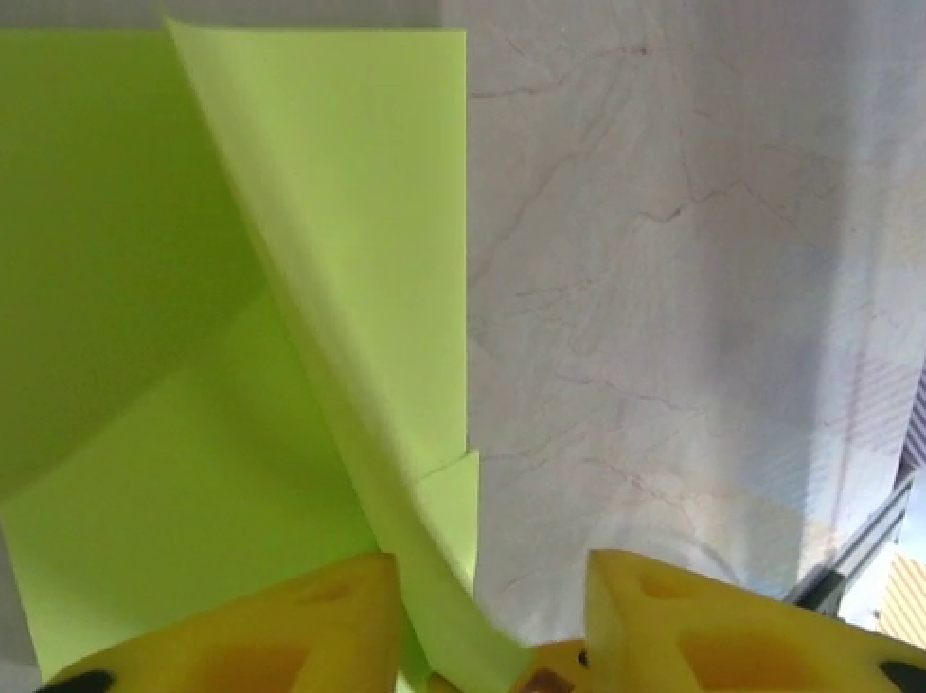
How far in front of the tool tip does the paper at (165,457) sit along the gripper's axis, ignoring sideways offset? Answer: 3.0 cm
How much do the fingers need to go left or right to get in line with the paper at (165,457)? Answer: left 5.3 cm
